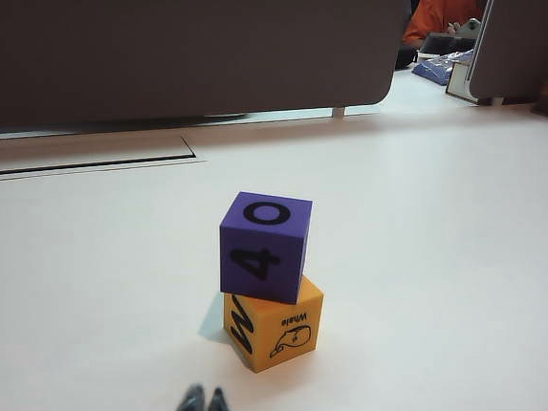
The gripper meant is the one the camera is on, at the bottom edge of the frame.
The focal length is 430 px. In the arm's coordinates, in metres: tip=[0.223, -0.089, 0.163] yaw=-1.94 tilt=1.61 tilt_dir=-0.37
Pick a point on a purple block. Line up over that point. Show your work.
Purple block: at (264, 228)
Spot straight below the gripper: below the picture
Offset right in the picture ≈ 0.017 m
Offset up in the picture ≈ 0.163 m
Picture right, in the arm's axes = (cos(yaw), sin(yaw)) = (cos(-1.94), sin(-1.94)) = (-0.361, -0.933)
Picture up, in the arm's axes = (-sin(yaw), cos(yaw)) = (0.933, -0.361)
Move = offset right · picture right + offset up · picture up = 0.017 · (-0.361, -0.933) + 0.163 · (0.933, -0.361) = (0.146, -0.075) m
Target = tip + move = (0.223, -0.089) + (0.146, -0.075) = (0.369, -0.164) m
Distance to move = √(0.146² + (-0.075)²) = 0.164 m
Lined up to begin with (within 0.02 m)? 0.164 ≥ 0.02, so no
